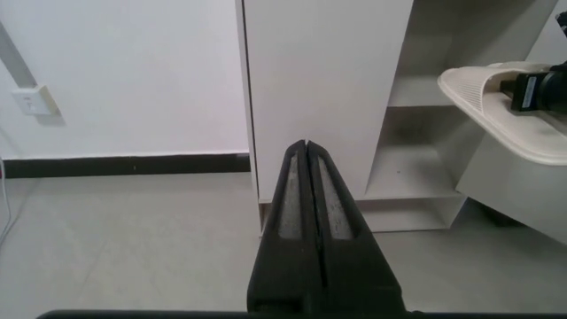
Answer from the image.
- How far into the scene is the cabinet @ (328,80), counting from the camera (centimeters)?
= 40
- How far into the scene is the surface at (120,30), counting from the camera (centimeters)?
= 55
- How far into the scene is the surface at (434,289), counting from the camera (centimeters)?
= 55
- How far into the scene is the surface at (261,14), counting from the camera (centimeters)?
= 34
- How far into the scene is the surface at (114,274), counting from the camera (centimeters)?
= 56
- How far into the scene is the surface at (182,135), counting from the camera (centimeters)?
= 69
